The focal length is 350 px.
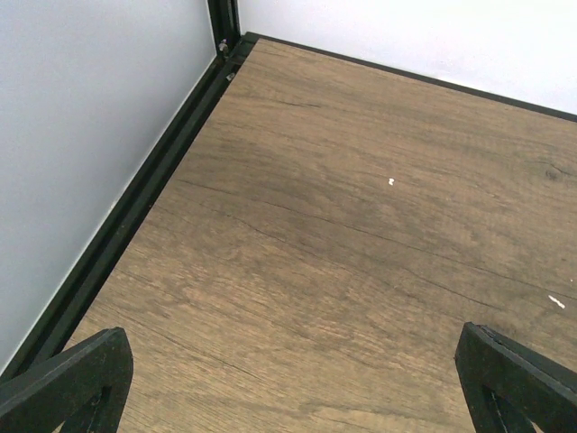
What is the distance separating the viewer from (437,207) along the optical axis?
353mm

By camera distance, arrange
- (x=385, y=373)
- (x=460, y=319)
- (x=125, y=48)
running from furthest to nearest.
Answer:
(x=125, y=48), (x=460, y=319), (x=385, y=373)

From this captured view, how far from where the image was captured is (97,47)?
31.3 centimetres

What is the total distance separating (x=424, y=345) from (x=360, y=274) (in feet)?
0.256

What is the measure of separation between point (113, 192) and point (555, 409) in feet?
1.344

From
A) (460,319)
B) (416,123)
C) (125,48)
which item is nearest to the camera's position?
(460,319)

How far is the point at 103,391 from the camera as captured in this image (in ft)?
0.269

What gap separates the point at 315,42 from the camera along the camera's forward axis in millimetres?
483

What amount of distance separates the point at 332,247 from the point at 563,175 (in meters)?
0.271

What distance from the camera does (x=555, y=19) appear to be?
1.201ft

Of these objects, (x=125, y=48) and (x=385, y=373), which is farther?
(x=125, y=48)

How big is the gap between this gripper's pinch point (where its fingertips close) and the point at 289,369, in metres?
0.201

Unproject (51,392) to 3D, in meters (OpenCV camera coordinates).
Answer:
(-0.045, 0.032, 0.065)

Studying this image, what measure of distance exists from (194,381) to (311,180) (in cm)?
21.2

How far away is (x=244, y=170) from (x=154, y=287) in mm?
144

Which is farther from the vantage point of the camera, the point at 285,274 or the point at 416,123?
the point at 416,123

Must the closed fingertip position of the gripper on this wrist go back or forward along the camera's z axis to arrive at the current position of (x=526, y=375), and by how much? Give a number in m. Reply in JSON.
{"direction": "back", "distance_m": 0.027}

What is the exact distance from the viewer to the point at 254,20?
0.485m

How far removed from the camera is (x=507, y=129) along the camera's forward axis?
16.00 inches

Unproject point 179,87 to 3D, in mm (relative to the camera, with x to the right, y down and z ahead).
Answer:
(-144, -169, 450)

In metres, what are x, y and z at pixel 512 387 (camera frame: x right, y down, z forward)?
(0.045, 0.035, 0.072)

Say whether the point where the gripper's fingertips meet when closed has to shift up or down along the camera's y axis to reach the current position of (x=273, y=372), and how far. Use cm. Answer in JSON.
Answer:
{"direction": "down", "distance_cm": 8.5}

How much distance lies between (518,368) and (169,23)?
0.454 metres

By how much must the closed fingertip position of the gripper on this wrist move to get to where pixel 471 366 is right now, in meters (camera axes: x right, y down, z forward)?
(0.044, 0.002, -0.008)

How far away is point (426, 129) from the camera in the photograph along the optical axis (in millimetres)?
402

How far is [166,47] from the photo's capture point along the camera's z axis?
0.405m

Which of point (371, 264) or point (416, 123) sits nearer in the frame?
point (371, 264)
